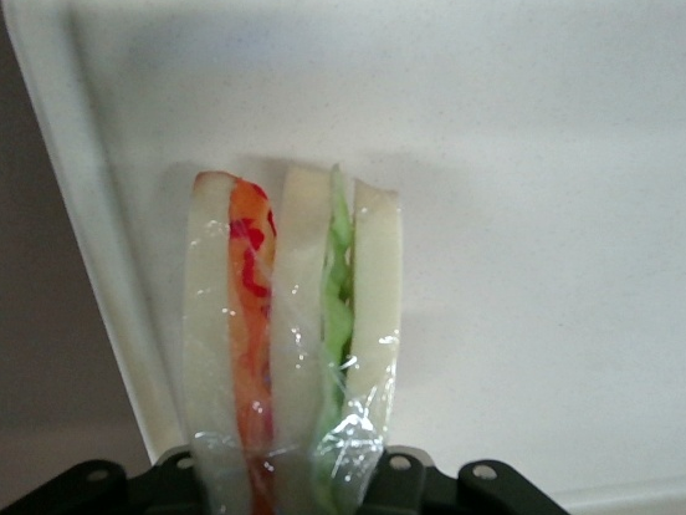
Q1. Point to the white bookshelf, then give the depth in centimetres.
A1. This image doesn't seem to have a white bookshelf in it.

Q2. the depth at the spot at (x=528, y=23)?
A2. In camera coordinates, the spot at (x=528, y=23) has a depth of 13.8 centimeters.

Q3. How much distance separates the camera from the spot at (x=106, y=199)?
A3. The camera sees the spot at (x=106, y=199) at a depth of 14.4 centimeters.

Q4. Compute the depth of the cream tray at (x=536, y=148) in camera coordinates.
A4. From the viewpoint of this photo, the cream tray at (x=536, y=148) is 15.5 centimeters away.

